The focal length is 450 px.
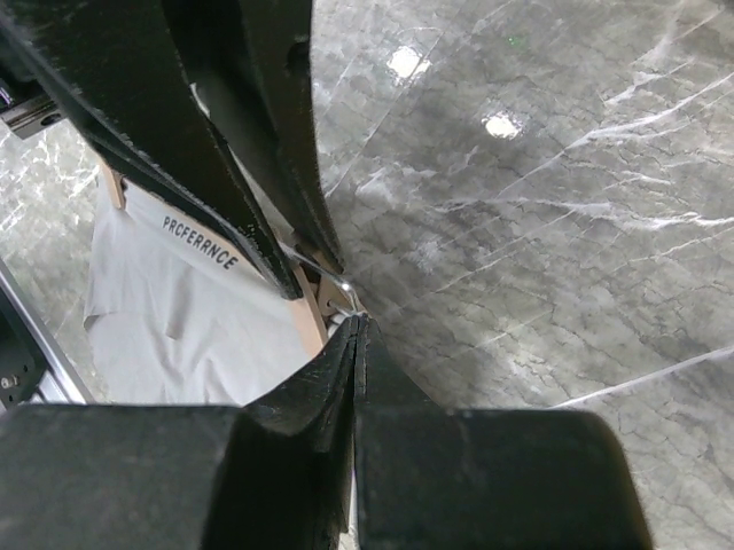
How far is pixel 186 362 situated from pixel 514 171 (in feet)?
0.765

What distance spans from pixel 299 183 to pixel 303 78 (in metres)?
0.030

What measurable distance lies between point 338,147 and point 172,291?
151 mm

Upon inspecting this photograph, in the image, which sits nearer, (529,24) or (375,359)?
(375,359)

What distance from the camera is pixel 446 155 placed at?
231 mm

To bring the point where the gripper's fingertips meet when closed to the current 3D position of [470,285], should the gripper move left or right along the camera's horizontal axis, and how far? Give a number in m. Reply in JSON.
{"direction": "right", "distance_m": 0.053}

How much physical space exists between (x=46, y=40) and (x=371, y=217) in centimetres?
19.1

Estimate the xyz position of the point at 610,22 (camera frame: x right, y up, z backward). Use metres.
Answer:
(0.103, 0.110, -0.196)

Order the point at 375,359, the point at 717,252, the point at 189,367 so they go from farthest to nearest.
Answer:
the point at 189,367, the point at 717,252, the point at 375,359

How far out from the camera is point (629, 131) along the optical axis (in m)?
0.195

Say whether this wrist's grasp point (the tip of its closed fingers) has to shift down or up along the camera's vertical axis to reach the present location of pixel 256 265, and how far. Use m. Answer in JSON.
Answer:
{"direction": "up", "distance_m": 0.021}

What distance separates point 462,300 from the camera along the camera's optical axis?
0.756 feet

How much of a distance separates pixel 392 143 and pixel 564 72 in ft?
0.293

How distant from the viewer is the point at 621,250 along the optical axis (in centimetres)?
19.8

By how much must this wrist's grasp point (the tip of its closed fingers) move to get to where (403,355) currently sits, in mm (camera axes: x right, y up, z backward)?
(20, -27, -97)

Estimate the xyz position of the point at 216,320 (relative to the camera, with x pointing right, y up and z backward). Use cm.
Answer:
(-10.0, -3.0, -28.1)

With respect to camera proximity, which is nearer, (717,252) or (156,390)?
(717,252)

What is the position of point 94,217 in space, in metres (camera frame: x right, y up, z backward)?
(-0.225, 0.044, -0.358)

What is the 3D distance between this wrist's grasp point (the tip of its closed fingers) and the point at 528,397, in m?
0.113

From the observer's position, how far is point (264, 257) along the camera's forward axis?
0.445 feet

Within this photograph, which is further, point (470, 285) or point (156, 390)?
point (156, 390)

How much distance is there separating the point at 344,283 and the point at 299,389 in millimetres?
88

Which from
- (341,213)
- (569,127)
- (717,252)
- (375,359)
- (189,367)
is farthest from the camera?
(189,367)

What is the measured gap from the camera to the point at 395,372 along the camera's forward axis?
0.098 meters

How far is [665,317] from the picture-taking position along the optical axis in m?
0.192

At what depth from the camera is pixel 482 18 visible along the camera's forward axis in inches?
8.65

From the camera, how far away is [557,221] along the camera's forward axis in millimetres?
209
